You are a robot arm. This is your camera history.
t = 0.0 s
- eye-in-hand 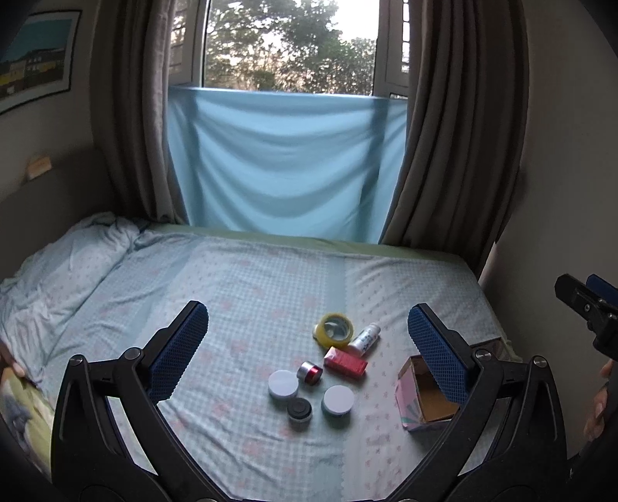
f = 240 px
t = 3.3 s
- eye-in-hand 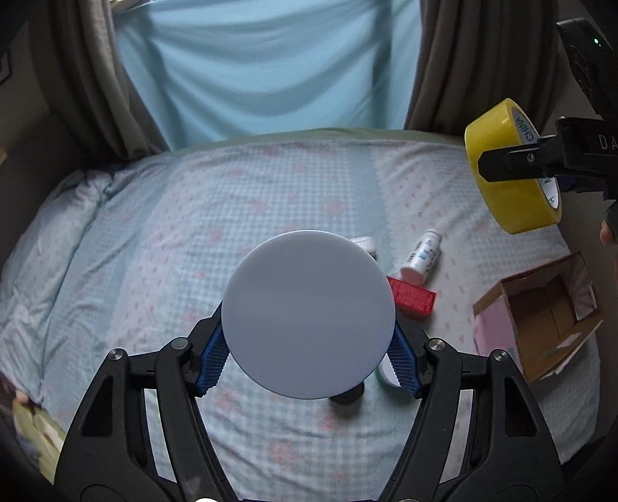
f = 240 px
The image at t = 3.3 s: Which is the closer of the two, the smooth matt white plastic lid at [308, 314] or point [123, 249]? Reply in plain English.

Of the smooth matt white plastic lid at [308, 314] and point [123, 249], the shallower in depth is the smooth matt white plastic lid at [308, 314].

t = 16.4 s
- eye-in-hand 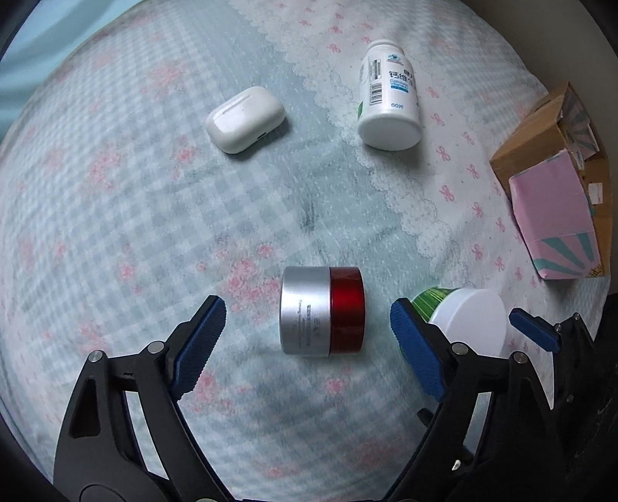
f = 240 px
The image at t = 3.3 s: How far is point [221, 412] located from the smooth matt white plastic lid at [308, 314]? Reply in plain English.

The vector from point [221, 412] to the smooth matt white plastic lid at [308, 314] has a length of 337 mm.

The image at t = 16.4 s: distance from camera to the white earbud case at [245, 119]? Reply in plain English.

From where the picture was taken, the white earbud case at [245, 119] is about 152 mm away.

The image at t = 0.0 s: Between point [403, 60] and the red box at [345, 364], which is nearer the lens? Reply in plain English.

Measured from the camera, the closer of the red box at [345, 364] and point [403, 60] is the red box at [345, 364].

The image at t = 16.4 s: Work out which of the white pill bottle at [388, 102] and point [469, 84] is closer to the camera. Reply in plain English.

Between point [469, 84] and the white pill bottle at [388, 102], the nearer to the camera turns out to be the white pill bottle at [388, 102].

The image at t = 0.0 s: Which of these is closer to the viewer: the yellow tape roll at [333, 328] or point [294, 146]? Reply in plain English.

Comparing the yellow tape roll at [333, 328] with point [294, 146], the nearer to the camera is the yellow tape roll at [333, 328].

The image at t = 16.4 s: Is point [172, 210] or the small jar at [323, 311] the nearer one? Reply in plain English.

Of point [172, 210] and the small jar at [323, 311], nearest the camera position is the small jar at [323, 311].

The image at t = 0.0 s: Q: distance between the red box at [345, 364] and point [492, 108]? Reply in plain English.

The straight-line distance between the red box at [345, 364] and point [492, 108] is 1103 mm.

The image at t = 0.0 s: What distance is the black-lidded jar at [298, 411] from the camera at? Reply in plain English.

The distance between the lens and the black-lidded jar at [298, 411] is 398 mm.

